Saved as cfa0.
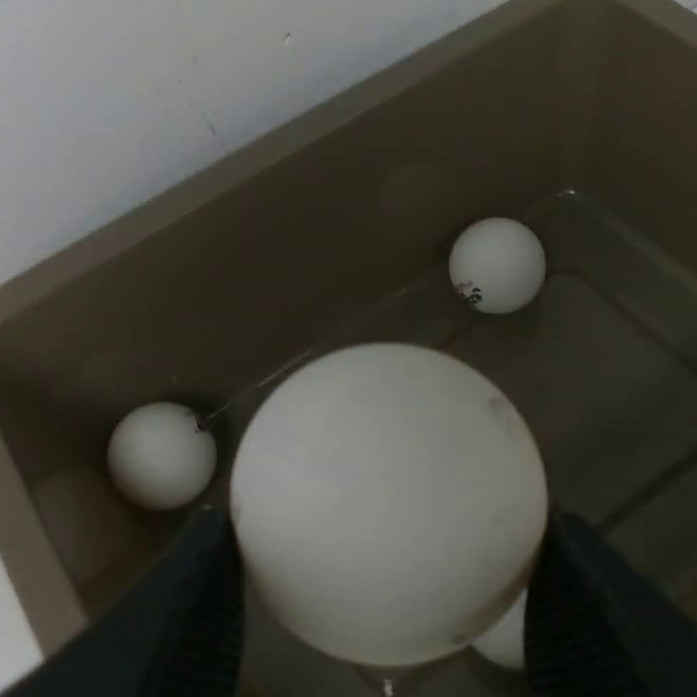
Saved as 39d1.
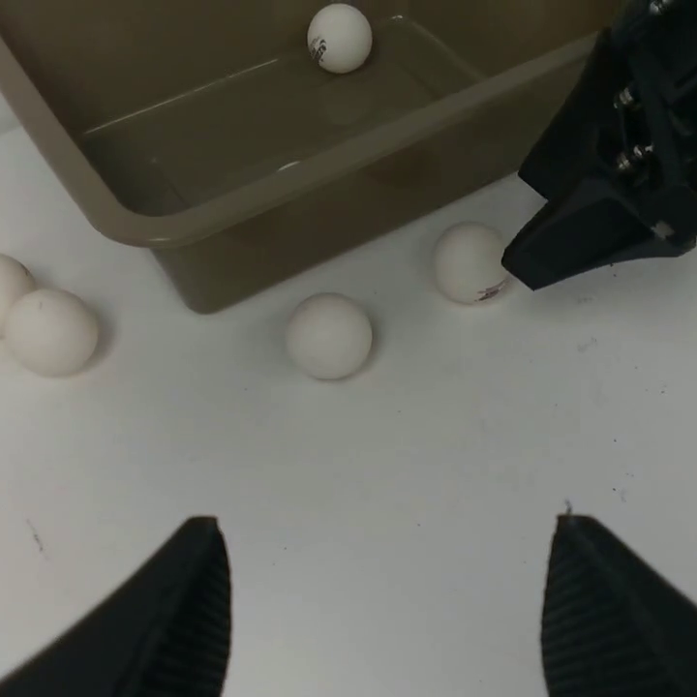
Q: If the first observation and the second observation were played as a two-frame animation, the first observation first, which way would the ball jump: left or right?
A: Left.
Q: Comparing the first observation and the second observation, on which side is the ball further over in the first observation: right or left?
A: Right.
